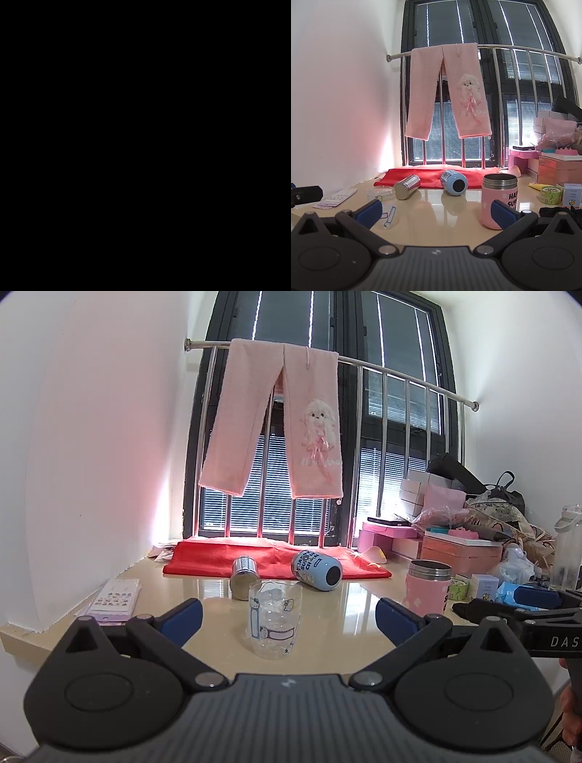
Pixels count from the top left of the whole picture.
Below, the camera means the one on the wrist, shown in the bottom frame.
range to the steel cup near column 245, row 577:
0.530 metres
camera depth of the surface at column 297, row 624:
0.341 metres
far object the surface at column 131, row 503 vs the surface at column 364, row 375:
the surface at column 364, row 375
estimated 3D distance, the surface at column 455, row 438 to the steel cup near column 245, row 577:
1.416 metres
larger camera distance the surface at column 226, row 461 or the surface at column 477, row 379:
the surface at column 477, row 379
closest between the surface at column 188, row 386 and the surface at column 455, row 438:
the surface at column 188, row 386
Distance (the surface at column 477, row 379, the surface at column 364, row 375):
0.768 metres
